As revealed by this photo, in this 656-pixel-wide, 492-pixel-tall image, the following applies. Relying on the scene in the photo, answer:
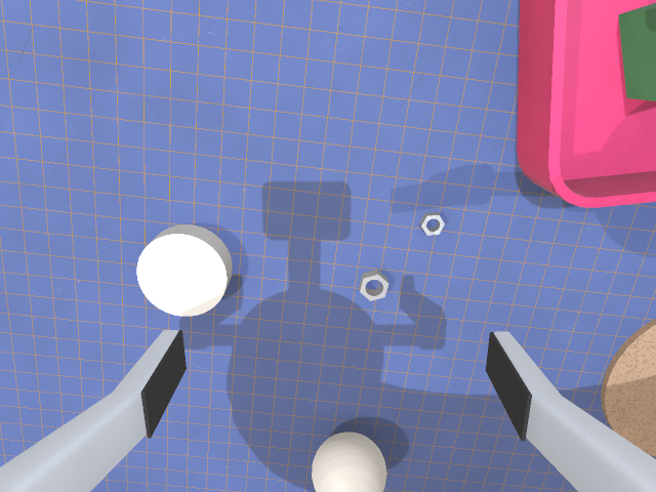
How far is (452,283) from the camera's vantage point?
0.250 metres

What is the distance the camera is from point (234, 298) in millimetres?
253

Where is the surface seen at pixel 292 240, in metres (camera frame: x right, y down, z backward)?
(-0.017, -0.003, -0.242)

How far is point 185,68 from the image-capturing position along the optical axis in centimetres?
21.5

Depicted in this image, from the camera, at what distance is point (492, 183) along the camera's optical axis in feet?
0.763

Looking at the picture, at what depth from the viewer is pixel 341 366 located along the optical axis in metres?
0.266

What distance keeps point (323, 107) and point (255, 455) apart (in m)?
0.198

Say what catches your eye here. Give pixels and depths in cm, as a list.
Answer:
- ball (349,464): 24.9 cm
- nut (376,292): 24.8 cm
- cap (185,270): 23.1 cm

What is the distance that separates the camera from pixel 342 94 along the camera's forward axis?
21.9 cm

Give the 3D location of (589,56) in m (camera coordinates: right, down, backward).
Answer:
(0.111, -0.080, -0.211)

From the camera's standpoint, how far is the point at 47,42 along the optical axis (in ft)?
0.694

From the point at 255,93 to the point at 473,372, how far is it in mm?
181

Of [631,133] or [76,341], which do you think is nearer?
[631,133]

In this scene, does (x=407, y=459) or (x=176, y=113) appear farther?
(x=407, y=459)

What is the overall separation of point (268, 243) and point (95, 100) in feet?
0.325

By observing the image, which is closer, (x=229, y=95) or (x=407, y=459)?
(x=229, y=95)

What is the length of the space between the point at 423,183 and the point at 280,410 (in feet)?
0.480

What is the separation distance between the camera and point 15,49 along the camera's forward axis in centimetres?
21.2
